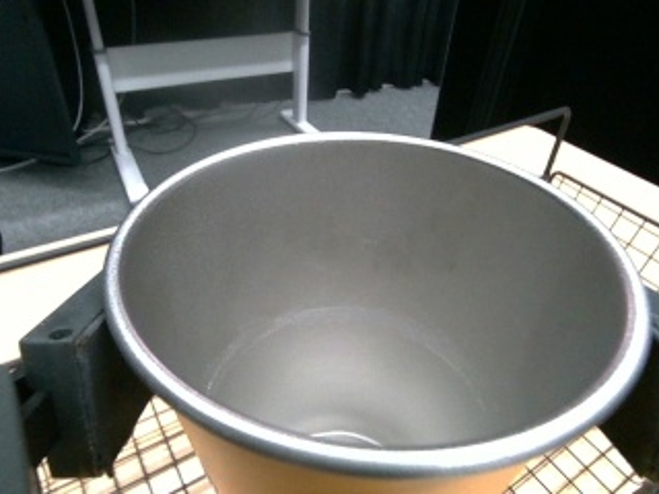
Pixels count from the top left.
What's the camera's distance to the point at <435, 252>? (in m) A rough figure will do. It's 0.10 meters away.
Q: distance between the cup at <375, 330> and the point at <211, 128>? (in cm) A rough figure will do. About 185 centimeters apart.
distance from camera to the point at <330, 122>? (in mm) 1931 millimeters from the camera.
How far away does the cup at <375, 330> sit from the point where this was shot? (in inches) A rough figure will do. I'd estimate 5 inches.
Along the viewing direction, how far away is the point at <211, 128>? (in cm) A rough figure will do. Looks like 183 centimeters.
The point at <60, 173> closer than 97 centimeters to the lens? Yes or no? No.
